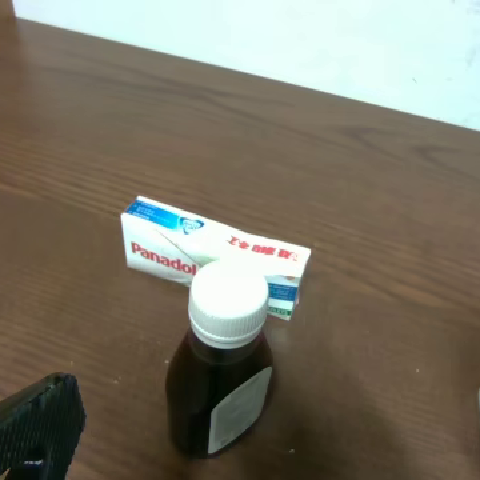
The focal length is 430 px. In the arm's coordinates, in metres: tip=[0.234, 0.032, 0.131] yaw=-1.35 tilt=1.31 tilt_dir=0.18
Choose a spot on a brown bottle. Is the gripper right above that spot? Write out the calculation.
Brown bottle: at (222, 366)
Spot straight below the gripper: below the image
Gap right in the image ~ -0.011 m
Gap up in the image ~ 0.046 m
Image right, in the arm's axes = (cos(yaw), sin(yaw)) = (cos(-1.35), sin(-1.35)) = (0.219, -0.976)
Image up, in the arm's axes = (-sin(yaw), cos(yaw)) = (0.976, 0.219)
Move = gap right * image right + gap up * image up = -0.011 * (0.219, -0.976) + 0.046 * (0.976, 0.219) = (0.042, 0.021) m
New position = tip + move = (0.234, 0.032) + (0.042, 0.021) = (0.276, 0.053) m
Length of the move = sqrt(0.042**2 + 0.021**2) = 0.047 m
Lined up (within 0.02 m)? 0.047 >= 0.02, so no
